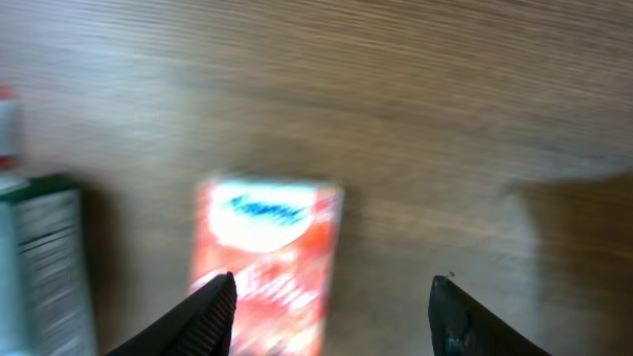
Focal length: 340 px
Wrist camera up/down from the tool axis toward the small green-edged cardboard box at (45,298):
down
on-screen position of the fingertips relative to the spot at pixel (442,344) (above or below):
above
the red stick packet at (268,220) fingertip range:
2 in
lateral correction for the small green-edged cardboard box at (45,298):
left 5 in
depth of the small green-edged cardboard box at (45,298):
6 in
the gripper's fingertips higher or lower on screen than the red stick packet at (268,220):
lower
